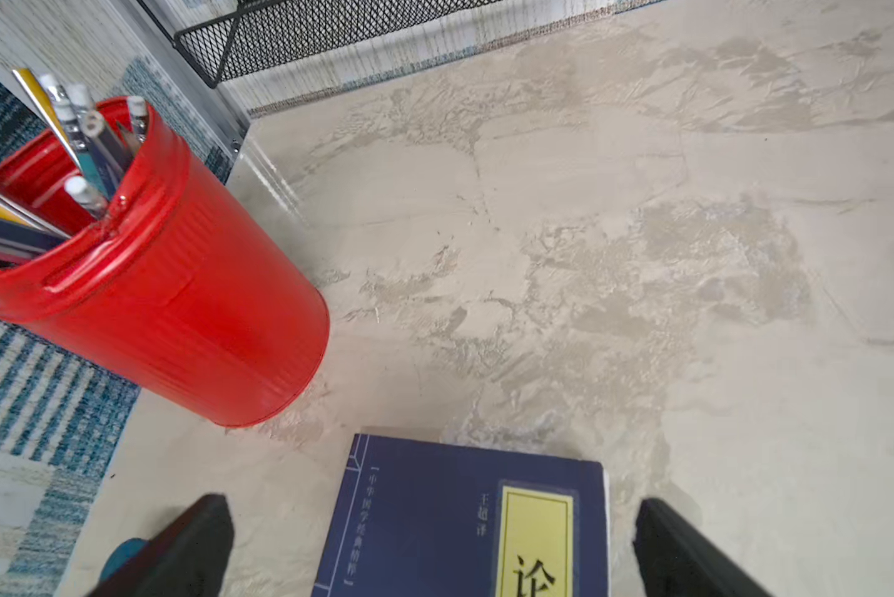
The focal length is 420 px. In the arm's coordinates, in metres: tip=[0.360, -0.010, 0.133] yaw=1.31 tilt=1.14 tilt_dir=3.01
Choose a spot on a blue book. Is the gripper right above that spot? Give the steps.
Blue book: pixel (440, 567)
Going straight down, the gripper lands at: (504, 564)
Gap right in the image ~ -0.028 m
Gap up in the image ~ 0.000 m
Image right, in the arm's axes = (cos(yaw), sin(yaw)) = (cos(1.31), sin(1.31)) = (0.258, 0.966)
Image up, in the arm's axes = (-sin(yaw), cos(yaw)) = (-0.966, 0.258)
Move = gap right * image right + gap up * image up = -0.028 * (0.258, 0.966) + 0.000 * (-0.966, 0.258) = (-0.007, -0.027) m
New position = tip + move = (0.360, -0.010) + (-0.007, -0.027) = (0.353, -0.037) m
Length of the move = sqrt((-0.007)**2 + (-0.027)**2) = 0.028 m
Lined up (within 0.02 m)? 0.028 >= 0.02, so no
